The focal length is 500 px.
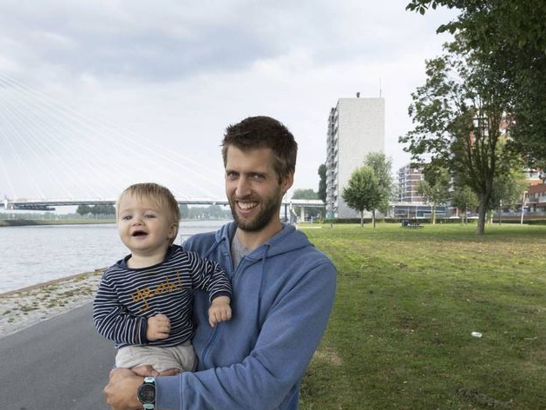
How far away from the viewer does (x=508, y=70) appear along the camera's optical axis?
63.6 ft

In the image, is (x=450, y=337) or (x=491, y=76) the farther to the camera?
(x=491, y=76)

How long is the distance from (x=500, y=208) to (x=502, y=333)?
71958 mm

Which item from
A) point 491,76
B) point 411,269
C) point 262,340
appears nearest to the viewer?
point 262,340

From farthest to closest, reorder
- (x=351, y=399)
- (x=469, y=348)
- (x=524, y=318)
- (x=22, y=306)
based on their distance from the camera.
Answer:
(x=22, y=306) → (x=524, y=318) → (x=469, y=348) → (x=351, y=399)

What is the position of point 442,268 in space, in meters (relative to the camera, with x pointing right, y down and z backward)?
(4.91, 1.86, -14.15)

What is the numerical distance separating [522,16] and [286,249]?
480cm

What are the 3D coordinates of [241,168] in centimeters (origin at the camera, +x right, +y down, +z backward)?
(-11, -13, -172)

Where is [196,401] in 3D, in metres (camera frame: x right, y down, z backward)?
(-0.23, 0.59, -1.46)

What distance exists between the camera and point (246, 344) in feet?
5.20

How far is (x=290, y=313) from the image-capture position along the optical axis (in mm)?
1514

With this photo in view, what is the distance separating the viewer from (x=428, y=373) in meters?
5.25

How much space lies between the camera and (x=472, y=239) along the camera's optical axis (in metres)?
28.2

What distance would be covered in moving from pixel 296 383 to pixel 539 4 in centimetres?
507

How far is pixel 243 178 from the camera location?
172 centimetres

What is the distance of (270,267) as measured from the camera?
1.68 meters

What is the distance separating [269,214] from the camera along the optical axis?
1.76 metres

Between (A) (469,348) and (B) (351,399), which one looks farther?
(A) (469,348)

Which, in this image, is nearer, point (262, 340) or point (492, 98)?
point (262, 340)

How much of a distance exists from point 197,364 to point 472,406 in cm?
348

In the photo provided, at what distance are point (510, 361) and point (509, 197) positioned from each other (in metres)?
63.2

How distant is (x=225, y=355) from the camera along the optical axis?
1.61m

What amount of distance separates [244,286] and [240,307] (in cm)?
8
